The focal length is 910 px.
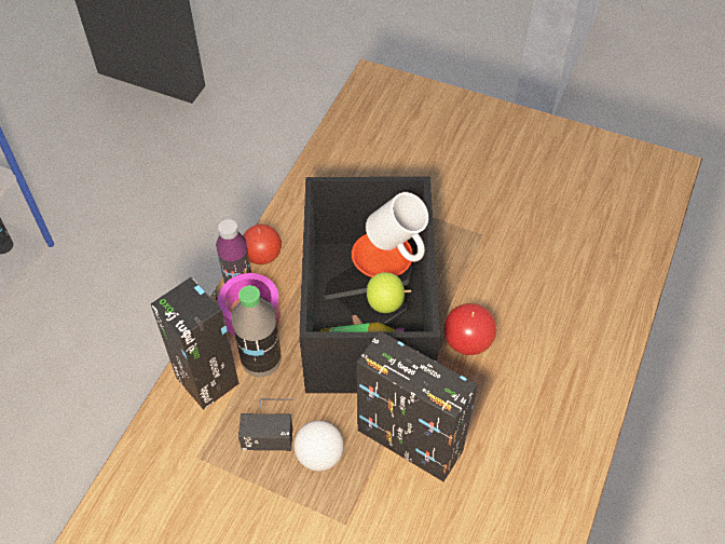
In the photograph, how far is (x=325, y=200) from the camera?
149.9 cm

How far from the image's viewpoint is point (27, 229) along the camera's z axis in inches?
109.96

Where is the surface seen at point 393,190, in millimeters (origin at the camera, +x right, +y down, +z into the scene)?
(50, -132, 1480)

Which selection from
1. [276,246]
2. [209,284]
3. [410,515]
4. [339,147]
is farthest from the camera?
[209,284]

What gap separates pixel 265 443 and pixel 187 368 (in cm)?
16.2

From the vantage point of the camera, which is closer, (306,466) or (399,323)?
(306,466)

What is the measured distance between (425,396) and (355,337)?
0.507 feet

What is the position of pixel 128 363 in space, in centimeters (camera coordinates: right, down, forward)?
(-64.9, 25.3, 252.3)

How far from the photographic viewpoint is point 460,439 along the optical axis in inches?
50.92

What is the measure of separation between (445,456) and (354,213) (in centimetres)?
45.3

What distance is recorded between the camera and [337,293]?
4.808 ft

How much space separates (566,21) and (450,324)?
1.575 metres

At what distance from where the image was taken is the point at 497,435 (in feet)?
4.569

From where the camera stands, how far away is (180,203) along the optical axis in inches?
112.25

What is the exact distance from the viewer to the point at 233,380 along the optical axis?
1.421m

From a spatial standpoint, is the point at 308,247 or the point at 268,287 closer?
the point at 308,247

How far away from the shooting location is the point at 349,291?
1459 millimetres
